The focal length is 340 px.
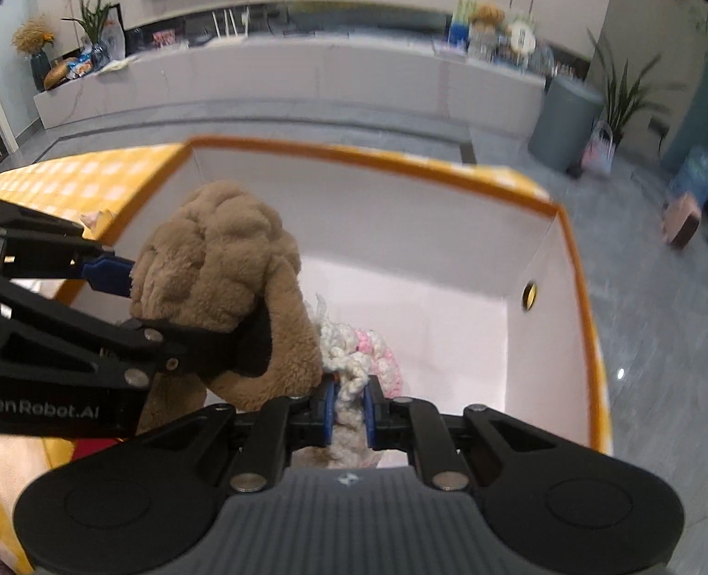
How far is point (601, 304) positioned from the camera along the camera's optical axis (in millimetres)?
790

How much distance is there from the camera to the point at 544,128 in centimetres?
109.7

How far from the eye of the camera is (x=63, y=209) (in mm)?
352

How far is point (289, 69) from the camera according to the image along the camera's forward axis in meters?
1.247

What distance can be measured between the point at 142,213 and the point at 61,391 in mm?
175

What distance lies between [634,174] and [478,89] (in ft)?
3.255

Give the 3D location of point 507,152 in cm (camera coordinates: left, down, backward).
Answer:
(-61.1, -54.2, -120.6)

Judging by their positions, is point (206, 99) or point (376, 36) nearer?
point (376, 36)

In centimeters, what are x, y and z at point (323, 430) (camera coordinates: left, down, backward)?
(0.8, 3.6, -8.2)

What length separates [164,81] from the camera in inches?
51.52

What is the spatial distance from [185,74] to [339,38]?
0.748 metres

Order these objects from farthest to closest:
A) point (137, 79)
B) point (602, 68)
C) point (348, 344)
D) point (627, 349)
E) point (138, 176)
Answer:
1. point (137, 79)
2. point (602, 68)
3. point (627, 349)
4. point (138, 176)
5. point (348, 344)

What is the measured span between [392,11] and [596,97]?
92.3cm

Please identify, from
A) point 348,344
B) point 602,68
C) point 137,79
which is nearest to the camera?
point 348,344

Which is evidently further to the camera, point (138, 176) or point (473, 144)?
point (473, 144)

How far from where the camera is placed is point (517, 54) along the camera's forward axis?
3.602 feet

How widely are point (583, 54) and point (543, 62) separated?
0.248 metres

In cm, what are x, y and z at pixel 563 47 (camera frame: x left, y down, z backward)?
(-95.2, -111.0, -105.8)

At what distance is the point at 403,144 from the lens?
1167 mm

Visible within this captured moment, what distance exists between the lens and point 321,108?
1.322 metres

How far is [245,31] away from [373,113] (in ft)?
2.525

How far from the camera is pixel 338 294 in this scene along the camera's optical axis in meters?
0.286

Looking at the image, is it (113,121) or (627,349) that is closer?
(627,349)
